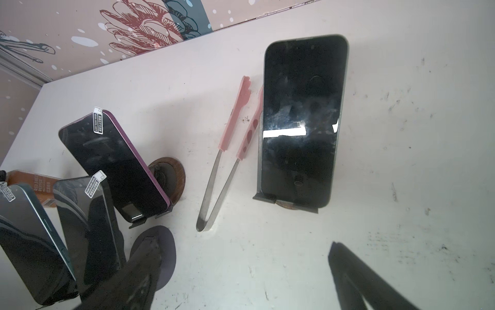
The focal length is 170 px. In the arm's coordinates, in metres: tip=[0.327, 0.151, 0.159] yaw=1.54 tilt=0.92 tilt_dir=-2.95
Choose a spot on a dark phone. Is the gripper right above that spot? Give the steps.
Dark phone: pixel (301, 121)
Going straight down, the gripper lands at: (276, 242)
Error right in the image: about 0.043 m
Error up in the image: about 0.099 m
Image right, in the arm's axes = (cos(yaw), sin(yaw)) = (cos(1.54), sin(1.54)) = (0.031, 1.000)
Image up, in the arm's axes = (-sin(yaw), cos(yaw)) = (-1.000, 0.031)
Move = error right * image right + error up * image up = 0.043 * (0.031, 1.000) + 0.099 * (-1.000, 0.031) = (-0.098, 0.046) m
New position = tip + move = (0.327, 0.151) + (-0.098, 0.046) = (0.229, 0.197) m
Length of the move = sqrt((-0.098)^2 + 0.046^2) = 0.108 m
Lined up (within 0.02 m)? 0.108 >= 0.02, so no
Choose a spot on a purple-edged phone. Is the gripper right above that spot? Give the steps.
Purple-edged phone: pixel (112, 161)
Going straight down, the gripper lands at: (276, 242)
Error right in the image: about -0.189 m
Error up in the image: about 0.089 m
Image right, in the arm's axes = (cos(yaw), sin(yaw)) = (cos(1.54), sin(1.54)) = (0.031, 1.000)
Image up, in the arm's axes = (-sin(yaw), cos(yaw)) = (-1.000, 0.031)
Move = error right * image right + error up * image up = -0.189 * (0.031, 1.000) + 0.089 * (-1.000, 0.031) = (-0.095, -0.186) m
New position = tip + move = (0.327, 0.151) + (-0.095, -0.186) = (0.232, -0.035) m
Length of the move = sqrt((-0.095)^2 + (-0.186)^2) = 0.209 m
Lined up (within 0.02 m)? 0.209 >= 0.02, so no
